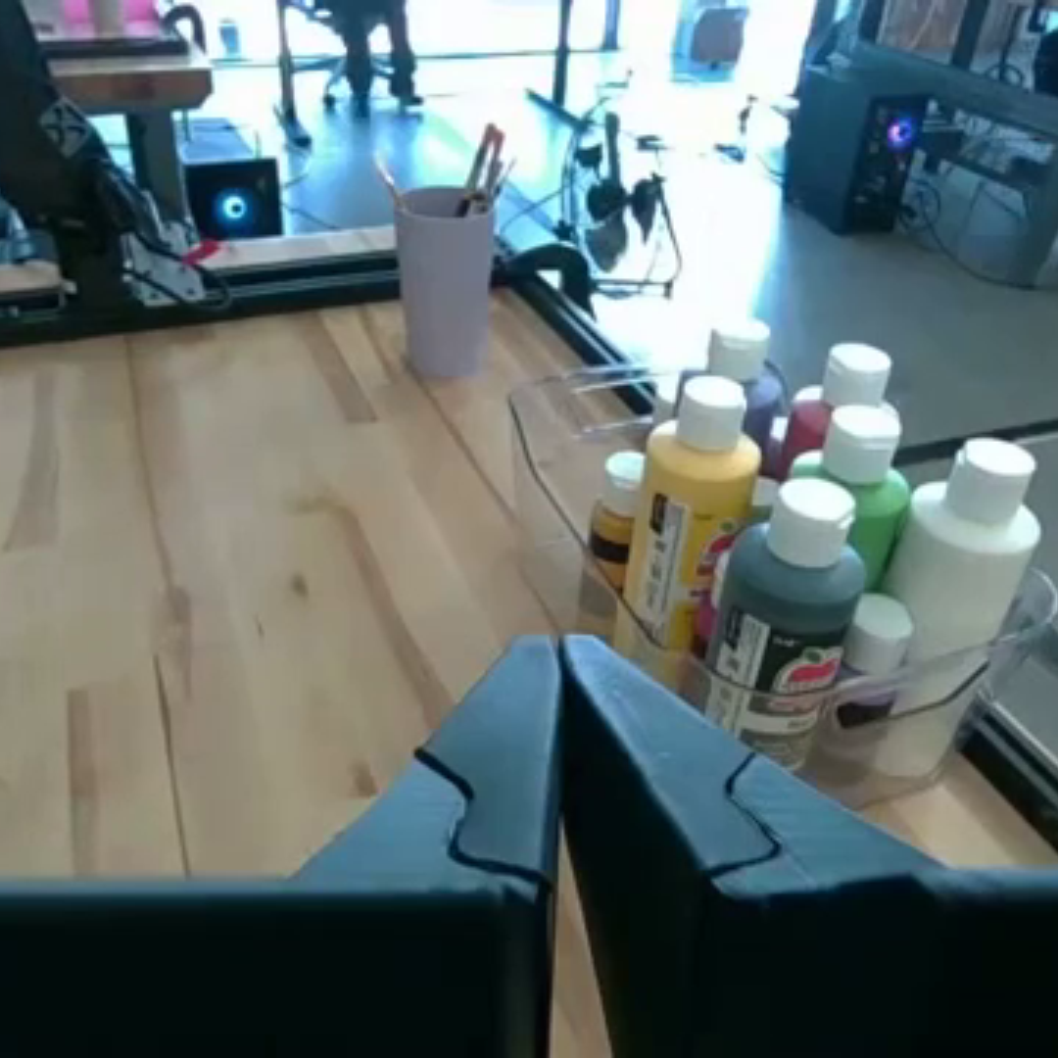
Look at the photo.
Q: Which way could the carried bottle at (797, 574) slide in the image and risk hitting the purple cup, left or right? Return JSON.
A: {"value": "left"}
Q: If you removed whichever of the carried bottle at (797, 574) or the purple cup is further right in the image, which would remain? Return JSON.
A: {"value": "the purple cup"}
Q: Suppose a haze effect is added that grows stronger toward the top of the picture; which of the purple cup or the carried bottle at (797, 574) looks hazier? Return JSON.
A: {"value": "the purple cup"}
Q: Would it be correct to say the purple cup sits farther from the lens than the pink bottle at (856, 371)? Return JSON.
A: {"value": "yes"}
